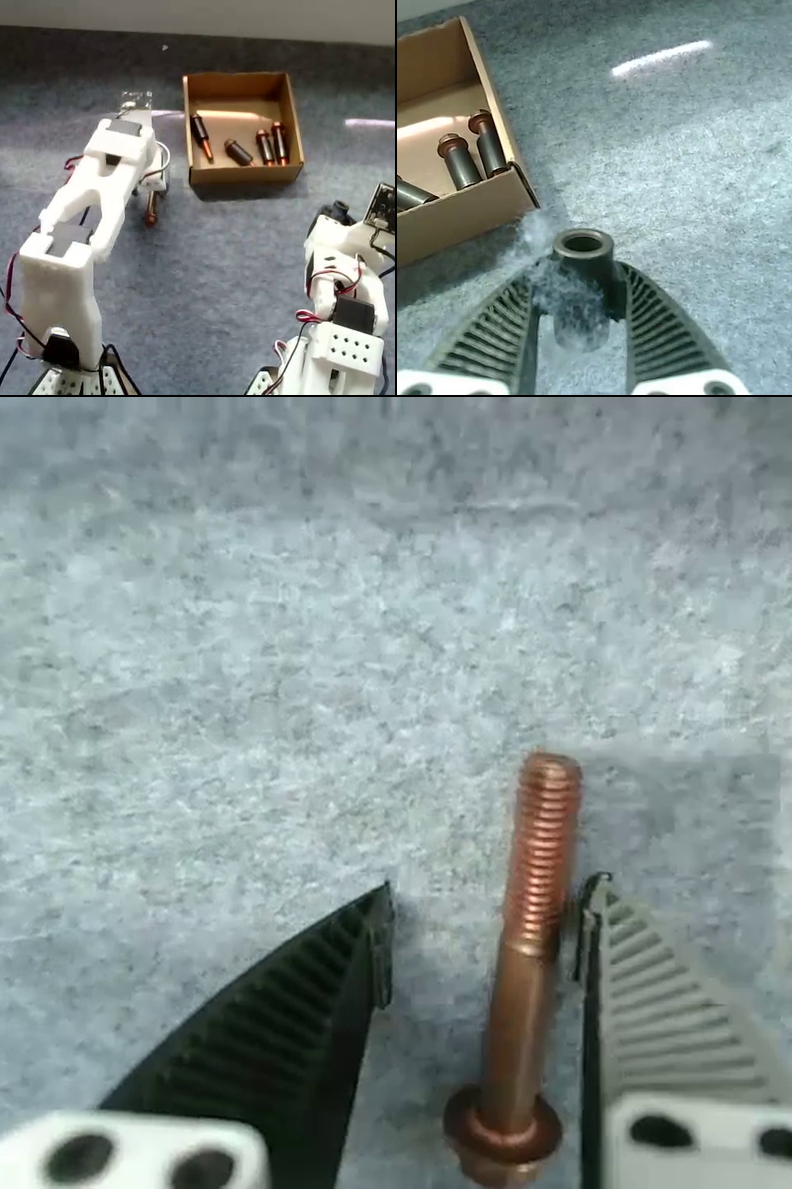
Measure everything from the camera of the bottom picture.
The direct distance between point column 333, row 660 and the copper bolt @ column 528, row 958 works out to 5.6 centimetres.
The z-distance from the camera to point column 507, row 1034 is 12.2 centimetres.
The z-distance from the camera to the copper bolt @ column 528, row 958 is 11.7 centimetres.
Measured from the camera, point column 19, row 453 is 10.5 centimetres away.
The estimated depth of point column 274, row 752 from the camera is 11.6 centimetres.
Point column 534, row 826 is at a depth of 11.2 centimetres.
The distance between the lens and point column 167, row 911 is 12.7 centimetres.
